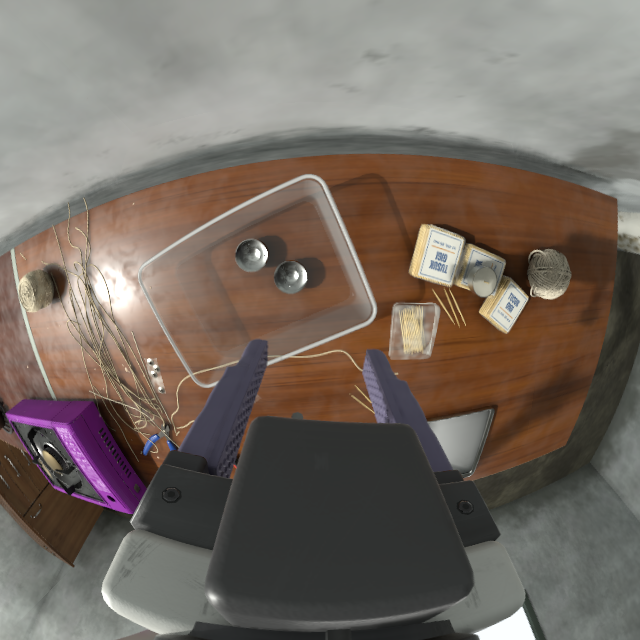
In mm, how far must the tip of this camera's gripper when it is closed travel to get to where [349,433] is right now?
122

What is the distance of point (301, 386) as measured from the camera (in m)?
0.380

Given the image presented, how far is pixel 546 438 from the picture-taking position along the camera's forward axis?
0.447m

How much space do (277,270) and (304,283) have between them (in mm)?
36

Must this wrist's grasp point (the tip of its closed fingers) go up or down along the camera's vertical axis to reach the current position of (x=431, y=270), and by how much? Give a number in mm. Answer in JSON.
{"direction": "up", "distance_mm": 81}

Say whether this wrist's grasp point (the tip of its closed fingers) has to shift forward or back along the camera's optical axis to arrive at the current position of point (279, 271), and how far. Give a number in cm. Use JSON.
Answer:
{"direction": "forward", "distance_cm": 15.8}

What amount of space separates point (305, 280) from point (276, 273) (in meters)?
0.036

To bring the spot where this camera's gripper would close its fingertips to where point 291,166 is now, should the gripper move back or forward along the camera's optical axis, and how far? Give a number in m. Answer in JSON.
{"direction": "forward", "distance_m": 0.123}

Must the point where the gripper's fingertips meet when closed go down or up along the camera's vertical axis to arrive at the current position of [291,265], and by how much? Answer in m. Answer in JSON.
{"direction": "up", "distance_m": 0.087}

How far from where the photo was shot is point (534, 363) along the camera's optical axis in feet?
1.247

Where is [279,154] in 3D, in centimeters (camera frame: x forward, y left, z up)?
(34.8, 5.8, 23.8)

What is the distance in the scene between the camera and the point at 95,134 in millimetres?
144

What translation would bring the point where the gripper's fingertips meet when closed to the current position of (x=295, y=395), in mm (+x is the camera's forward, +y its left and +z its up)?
(217, 33, -85)

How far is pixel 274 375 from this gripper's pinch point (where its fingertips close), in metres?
0.222

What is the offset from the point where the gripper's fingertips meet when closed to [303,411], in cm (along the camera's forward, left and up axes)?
(22.6, 2.2, -11.2)

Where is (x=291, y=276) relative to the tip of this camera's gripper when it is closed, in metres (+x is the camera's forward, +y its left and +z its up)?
(0.160, 0.032, 0.074)

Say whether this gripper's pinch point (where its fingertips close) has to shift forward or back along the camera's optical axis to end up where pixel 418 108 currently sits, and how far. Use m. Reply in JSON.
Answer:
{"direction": "forward", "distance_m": 0.033}

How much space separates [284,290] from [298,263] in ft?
0.124

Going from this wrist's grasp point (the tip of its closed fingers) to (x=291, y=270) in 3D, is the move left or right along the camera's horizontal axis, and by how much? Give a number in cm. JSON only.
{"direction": "left", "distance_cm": 3.2}

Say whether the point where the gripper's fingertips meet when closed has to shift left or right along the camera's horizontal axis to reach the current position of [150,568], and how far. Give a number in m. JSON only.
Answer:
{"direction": "left", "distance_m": 0.028}
